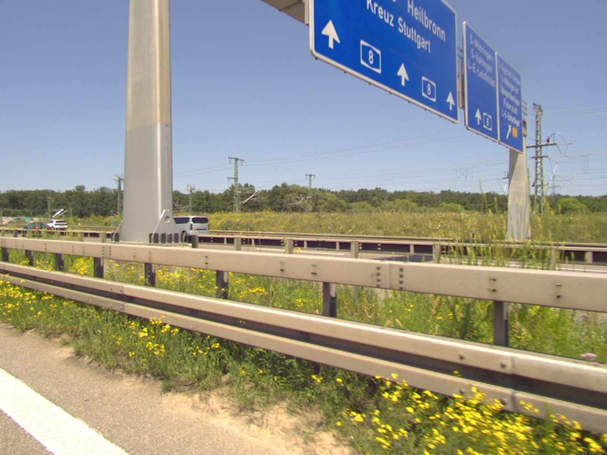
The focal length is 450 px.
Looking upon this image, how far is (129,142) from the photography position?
7.99 metres

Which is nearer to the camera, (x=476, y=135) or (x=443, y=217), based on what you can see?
(x=476, y=135)

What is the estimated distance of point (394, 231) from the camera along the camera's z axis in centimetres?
3509

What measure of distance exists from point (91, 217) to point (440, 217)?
188 ft

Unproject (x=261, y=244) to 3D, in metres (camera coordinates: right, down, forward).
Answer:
(-0.79, 0.30, 8.20)

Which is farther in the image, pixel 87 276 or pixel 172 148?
pixel 87 276

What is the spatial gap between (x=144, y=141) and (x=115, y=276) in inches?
161

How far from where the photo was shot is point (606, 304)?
7.45 feet

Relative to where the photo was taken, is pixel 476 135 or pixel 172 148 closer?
pixel 172 148

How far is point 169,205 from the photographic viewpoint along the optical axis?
24.9ft

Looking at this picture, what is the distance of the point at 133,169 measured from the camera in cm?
784

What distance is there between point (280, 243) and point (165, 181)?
226 centimetres

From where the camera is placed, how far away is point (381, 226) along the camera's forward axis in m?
36.4

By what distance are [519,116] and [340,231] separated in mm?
17037

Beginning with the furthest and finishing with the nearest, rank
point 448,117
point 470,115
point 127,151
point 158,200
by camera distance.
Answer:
point 470,115, point 448,117, point 127,151, point 158,200

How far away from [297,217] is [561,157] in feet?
81.6

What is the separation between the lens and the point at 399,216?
37.1m

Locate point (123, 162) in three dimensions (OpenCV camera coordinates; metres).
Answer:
(-3.34, -1.16, 8.11)

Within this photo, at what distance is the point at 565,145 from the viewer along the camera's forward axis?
41317 mm

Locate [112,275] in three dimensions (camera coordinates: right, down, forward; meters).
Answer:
(-4.48, 1.08, 10.34)

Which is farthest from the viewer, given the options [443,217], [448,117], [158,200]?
[443,217]

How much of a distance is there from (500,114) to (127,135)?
61.4 ft

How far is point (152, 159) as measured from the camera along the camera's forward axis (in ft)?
24.6
